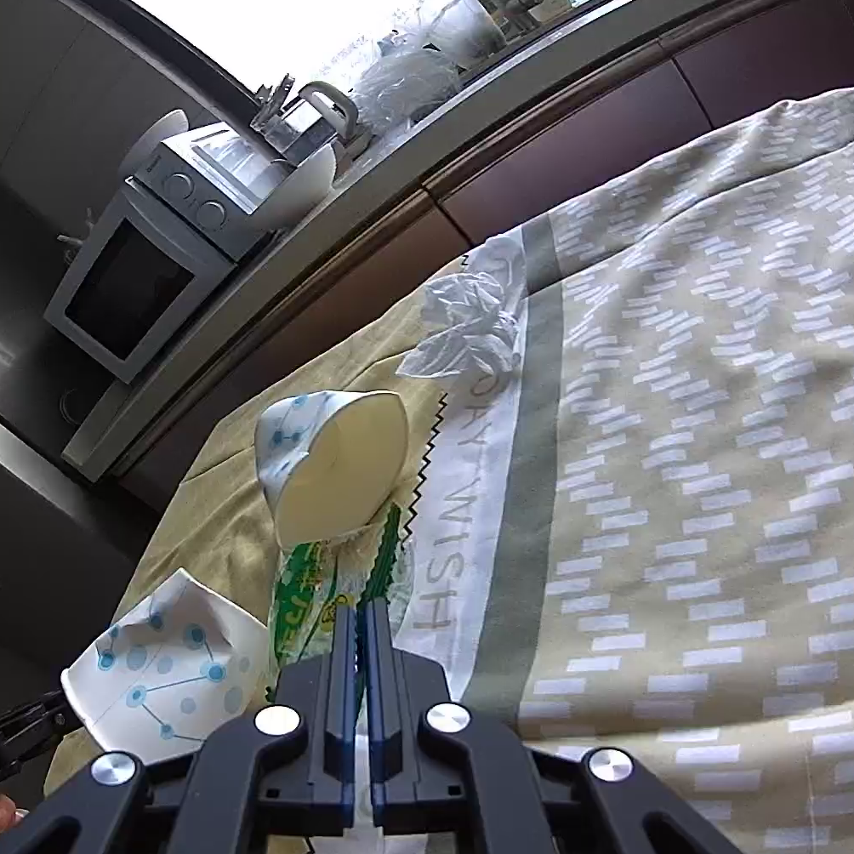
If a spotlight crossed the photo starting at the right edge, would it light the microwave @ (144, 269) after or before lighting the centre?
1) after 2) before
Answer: 1)
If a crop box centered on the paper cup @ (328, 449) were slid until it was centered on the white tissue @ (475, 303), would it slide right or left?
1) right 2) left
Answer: 1)
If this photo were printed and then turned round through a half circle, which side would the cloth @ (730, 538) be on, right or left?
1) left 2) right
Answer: 1)
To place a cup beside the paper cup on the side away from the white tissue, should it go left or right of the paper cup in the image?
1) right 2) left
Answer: 2)
